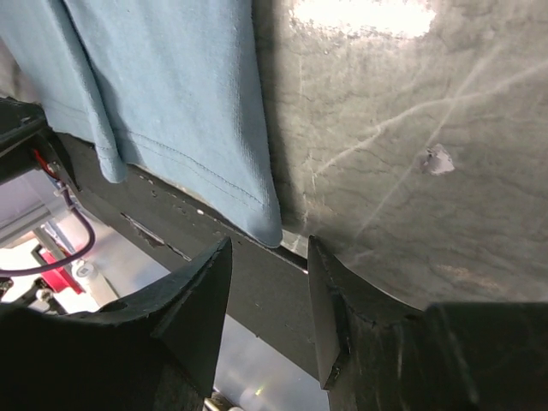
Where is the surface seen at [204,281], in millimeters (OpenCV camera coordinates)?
(-22, 22, 97)

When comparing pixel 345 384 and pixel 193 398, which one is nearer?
pixel 345 384

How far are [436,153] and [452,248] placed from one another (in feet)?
0.107

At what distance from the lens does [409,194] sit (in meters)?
0.101

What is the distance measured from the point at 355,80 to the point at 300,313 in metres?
0.142

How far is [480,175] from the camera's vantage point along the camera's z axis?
0.084 meters

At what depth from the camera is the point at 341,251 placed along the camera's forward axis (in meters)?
0.140

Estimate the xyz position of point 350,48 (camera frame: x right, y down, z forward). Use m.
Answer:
(0.018, -0.040, 0.087)

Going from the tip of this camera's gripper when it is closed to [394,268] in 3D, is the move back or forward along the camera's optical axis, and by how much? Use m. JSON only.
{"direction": "back", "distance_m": 0.025}

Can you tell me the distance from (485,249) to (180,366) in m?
0.087

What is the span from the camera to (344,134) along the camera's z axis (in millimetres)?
104

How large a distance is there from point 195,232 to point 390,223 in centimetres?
15.0

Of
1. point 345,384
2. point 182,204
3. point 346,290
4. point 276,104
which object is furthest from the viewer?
point 182,204

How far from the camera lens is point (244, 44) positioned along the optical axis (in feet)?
0.331

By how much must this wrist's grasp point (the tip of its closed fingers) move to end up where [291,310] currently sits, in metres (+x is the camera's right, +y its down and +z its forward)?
(0.012, 0.045, 0.051)

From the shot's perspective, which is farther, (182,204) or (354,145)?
(182,204)

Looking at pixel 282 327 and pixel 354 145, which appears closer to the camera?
pixel 354 145

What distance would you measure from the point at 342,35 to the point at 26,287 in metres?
1.588

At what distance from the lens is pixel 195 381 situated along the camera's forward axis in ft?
0.291

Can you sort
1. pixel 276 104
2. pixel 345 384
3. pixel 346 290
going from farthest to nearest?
pixel 276 104
pixel 346 290
pixel 345 384

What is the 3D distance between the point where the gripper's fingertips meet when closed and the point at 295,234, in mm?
14

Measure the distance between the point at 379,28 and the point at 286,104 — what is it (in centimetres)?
4.1

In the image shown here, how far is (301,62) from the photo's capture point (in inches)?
3.90

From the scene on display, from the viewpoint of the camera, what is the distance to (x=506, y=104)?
72 mm

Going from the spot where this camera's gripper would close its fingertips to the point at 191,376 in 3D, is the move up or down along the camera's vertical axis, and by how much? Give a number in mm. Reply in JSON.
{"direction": "down", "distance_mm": 25}

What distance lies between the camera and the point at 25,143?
358 millimetres

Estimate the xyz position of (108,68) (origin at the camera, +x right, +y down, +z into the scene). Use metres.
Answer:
(-0.086, -0.067, 0.165)
